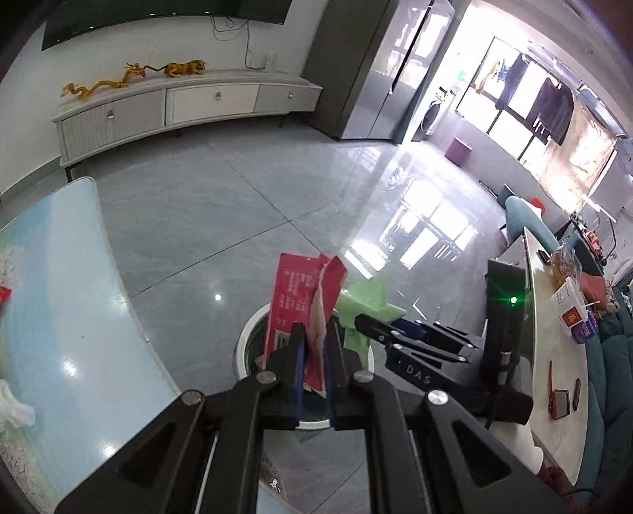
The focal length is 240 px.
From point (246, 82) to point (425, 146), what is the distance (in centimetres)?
267.3

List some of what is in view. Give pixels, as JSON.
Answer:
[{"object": "worktop", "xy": [59, 316]}, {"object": "red packet", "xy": [301, 301]}]

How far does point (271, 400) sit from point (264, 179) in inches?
46.83

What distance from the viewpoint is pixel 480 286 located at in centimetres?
120.9

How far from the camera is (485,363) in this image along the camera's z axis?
0.405 ft

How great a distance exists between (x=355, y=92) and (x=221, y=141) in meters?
1.01

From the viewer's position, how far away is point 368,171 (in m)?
1.56

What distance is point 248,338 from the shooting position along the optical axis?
0.39 meters

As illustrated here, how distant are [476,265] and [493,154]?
8.425ft

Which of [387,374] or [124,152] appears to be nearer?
[387,374]

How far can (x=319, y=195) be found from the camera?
46.91 inches

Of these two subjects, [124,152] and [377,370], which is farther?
[124,152]

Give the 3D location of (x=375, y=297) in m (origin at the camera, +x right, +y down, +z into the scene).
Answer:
(0.065, 0.032, 0.247)

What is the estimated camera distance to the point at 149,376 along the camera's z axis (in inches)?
5.69

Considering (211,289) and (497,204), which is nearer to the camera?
(211,289)

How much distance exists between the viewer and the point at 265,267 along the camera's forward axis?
0.82 meters

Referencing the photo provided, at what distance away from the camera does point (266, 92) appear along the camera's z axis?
4.184 ft

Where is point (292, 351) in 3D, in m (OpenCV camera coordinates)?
(-0.008, 0.035, 0.097)
